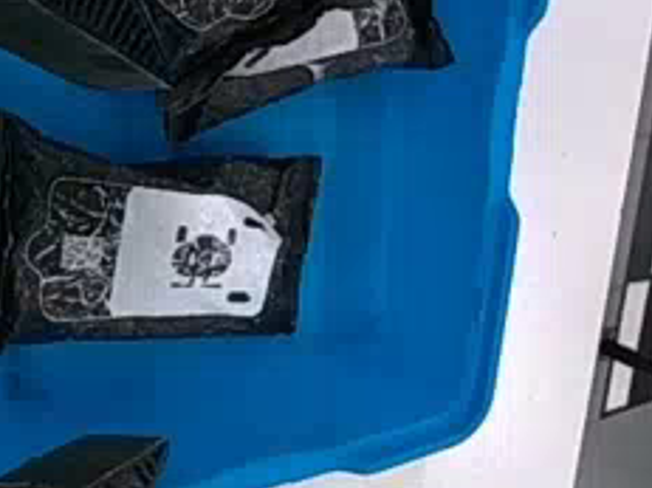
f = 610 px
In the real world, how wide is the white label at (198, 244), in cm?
6.2 centimetres
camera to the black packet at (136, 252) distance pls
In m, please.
0.234 metres
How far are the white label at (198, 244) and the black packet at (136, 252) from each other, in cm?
2.4 centimetres
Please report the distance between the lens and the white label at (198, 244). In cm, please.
24.6 centimetres
